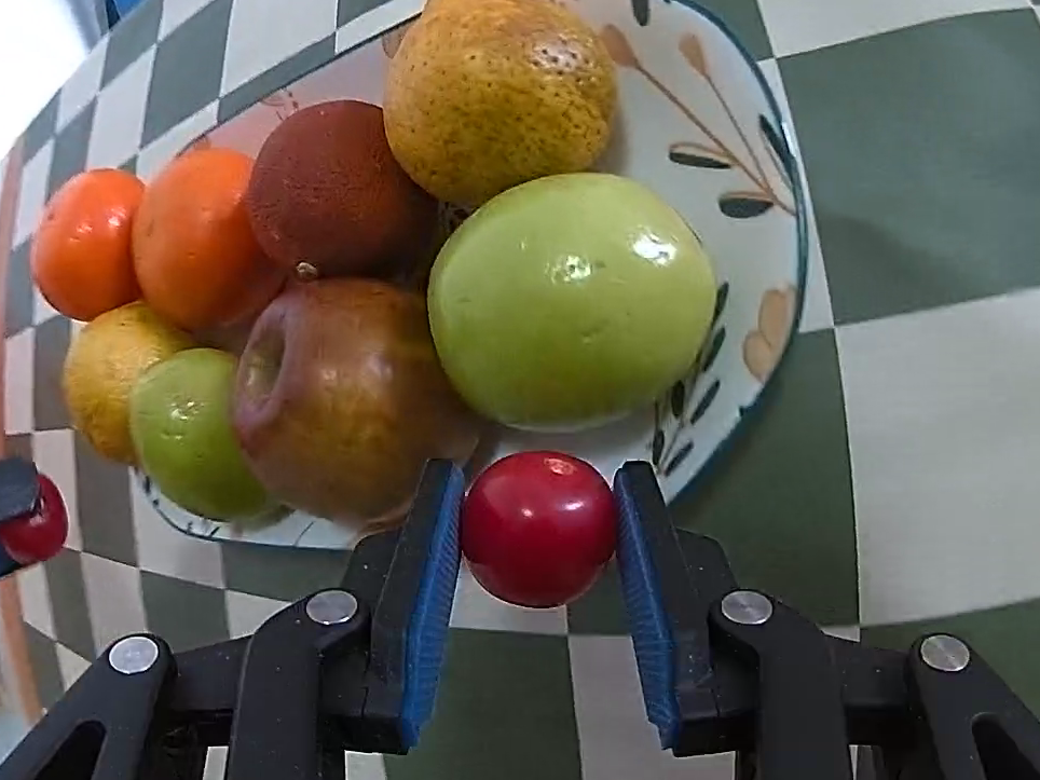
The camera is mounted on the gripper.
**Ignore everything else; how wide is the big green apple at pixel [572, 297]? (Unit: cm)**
5.9cm

